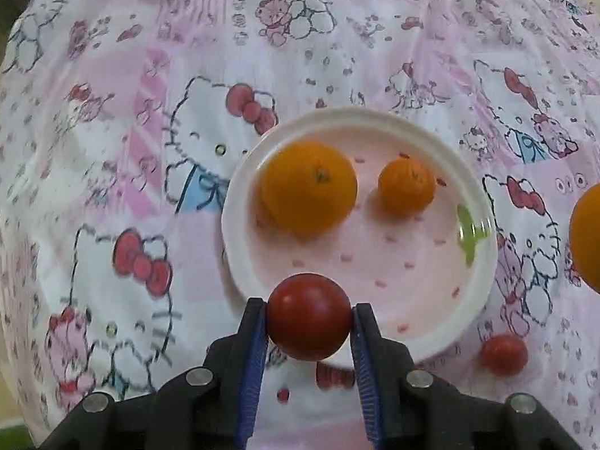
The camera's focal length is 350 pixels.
The distance between the lens and the small mandarin at pixel x=406, y=187 is 24.4cm.
Between the dark red tomato at pixel x=308, y=325 and the pink plate at pixel x=418, y=280, the one that comes first in depth is the dark red tomato.
The dark red tomato at pixel x=308, y=325 is approximately 2.9cm in width.
The distance from the camera to the pink cartoon-print sheet at pixel x=362, y=30 is 35.4cm.
From the dark red tomato at pixel x=308, y=325 to the small mandarin at pixel x=406, y=187 it is 16.4cm.
